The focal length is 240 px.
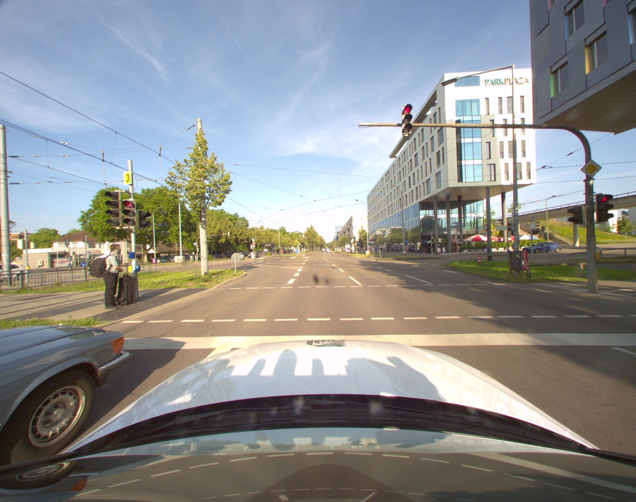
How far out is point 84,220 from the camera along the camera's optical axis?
4337 centimetres

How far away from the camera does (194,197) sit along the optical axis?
10.4 m

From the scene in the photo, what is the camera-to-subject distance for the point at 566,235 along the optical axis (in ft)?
162

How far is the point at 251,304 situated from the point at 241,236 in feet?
240

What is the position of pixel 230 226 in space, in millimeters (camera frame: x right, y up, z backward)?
(-25901, 6534, -67307)

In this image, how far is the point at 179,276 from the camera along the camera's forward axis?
15286 mm

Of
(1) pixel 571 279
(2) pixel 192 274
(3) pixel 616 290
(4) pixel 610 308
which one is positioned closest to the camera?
(4) pixel 610 308

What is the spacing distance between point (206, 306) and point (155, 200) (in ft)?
172

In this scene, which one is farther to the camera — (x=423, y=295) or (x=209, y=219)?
(x=209, y=219)

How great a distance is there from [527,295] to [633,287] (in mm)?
3656

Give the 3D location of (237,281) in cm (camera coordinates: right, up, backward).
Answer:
(-419, -155, -1177)

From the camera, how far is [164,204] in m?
47.9

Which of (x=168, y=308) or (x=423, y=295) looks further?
(x=423, y=295)

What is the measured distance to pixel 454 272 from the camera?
13.5 meters

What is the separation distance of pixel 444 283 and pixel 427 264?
10.2m

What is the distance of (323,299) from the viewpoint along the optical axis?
7.21 metres

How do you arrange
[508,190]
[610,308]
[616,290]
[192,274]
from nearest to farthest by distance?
[610,308]
[616,290]
[192,274]
[508,190]

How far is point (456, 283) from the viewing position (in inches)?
385

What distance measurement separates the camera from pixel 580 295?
23.3ft

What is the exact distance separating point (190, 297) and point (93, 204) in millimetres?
53650

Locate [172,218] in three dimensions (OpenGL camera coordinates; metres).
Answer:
(-31.64, 6.49, -50.17)

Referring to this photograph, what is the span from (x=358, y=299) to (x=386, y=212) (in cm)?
7280
